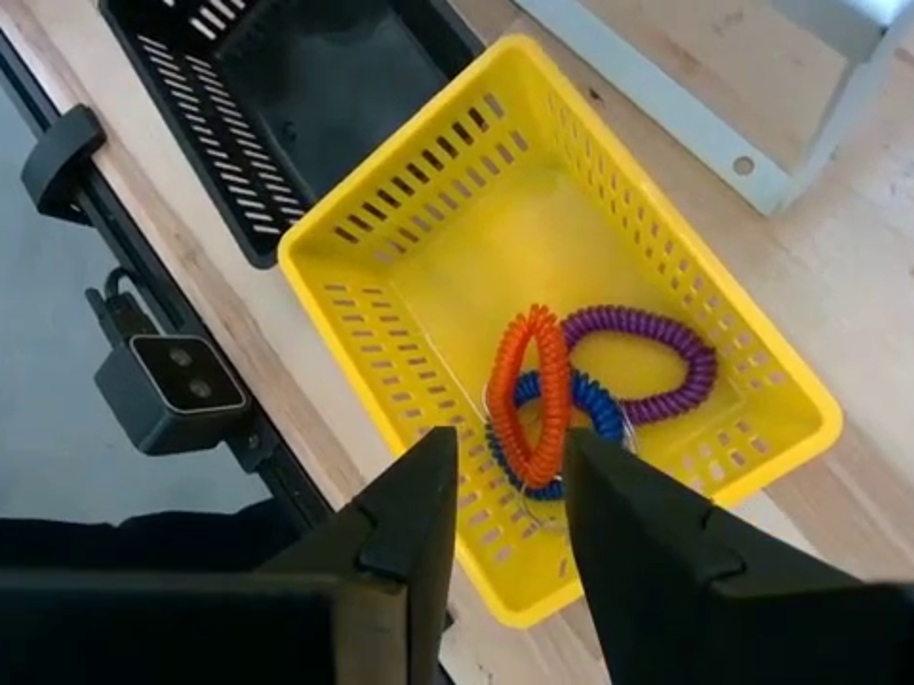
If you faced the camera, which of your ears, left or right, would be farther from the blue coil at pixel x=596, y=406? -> Right
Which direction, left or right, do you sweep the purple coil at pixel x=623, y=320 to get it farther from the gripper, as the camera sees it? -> Right
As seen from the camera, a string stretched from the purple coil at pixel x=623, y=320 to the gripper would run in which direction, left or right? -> Left
